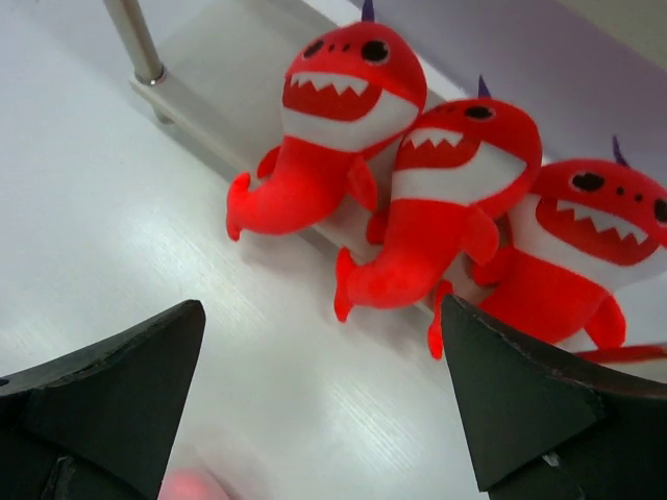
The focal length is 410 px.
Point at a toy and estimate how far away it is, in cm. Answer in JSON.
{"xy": [355, 85], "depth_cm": 29.2}
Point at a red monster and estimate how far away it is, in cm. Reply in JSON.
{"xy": [589, 226], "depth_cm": 30.1}
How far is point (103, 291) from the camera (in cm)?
39.1
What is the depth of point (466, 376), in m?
0.121
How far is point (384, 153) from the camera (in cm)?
35.4
